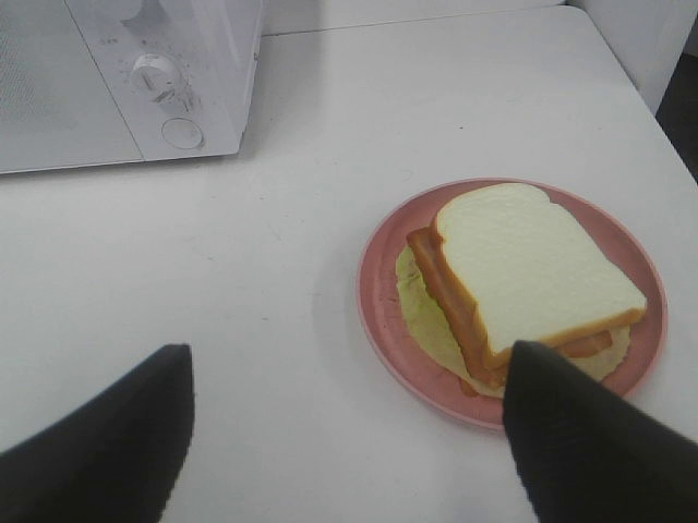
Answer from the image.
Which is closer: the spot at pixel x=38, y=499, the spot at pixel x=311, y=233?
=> spot at pixel x=38, y=499
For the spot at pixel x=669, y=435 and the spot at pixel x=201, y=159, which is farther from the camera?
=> spot at pixel x=201, y=159
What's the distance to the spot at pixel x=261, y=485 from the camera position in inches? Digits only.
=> 13.5
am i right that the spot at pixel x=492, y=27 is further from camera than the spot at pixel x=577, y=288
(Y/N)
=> Y
